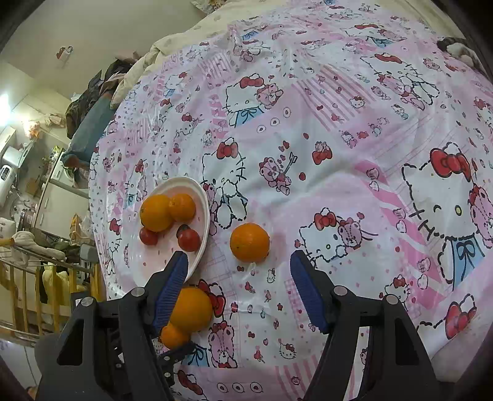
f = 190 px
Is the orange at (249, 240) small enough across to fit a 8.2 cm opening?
Yes
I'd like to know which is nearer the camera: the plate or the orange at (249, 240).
The orange
